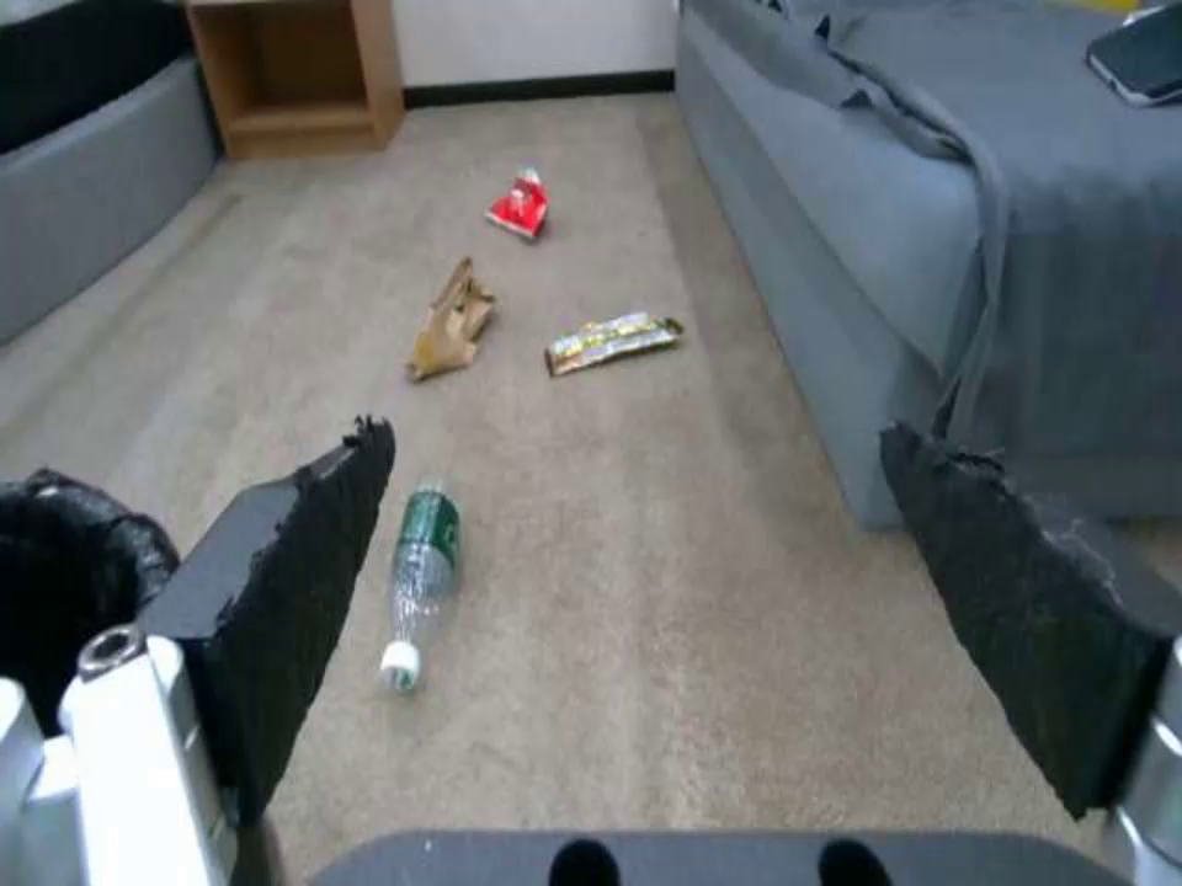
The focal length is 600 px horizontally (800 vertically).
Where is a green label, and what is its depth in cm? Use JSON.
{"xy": [432, 518], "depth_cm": 59.4}
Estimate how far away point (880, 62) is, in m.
0.626
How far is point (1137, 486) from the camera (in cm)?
55.9
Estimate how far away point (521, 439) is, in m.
0.773
